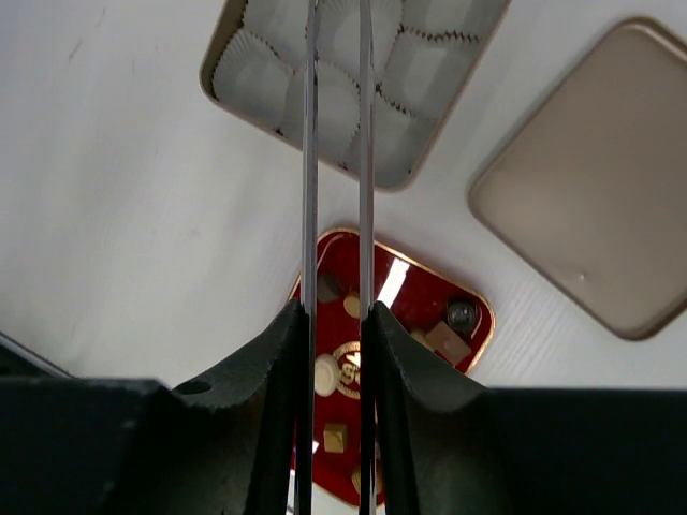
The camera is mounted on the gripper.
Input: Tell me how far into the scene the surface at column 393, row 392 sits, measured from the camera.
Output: 71 millimetres
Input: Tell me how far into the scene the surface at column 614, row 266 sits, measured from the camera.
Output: 333 millimetres
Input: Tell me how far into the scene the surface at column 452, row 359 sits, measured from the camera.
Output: 355 millimetres
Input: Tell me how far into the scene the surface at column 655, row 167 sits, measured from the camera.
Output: 316 millimetres
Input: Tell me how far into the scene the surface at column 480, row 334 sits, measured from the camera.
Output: 350 millimetres
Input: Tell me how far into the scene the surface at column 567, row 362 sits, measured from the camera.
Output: 353 millimetres
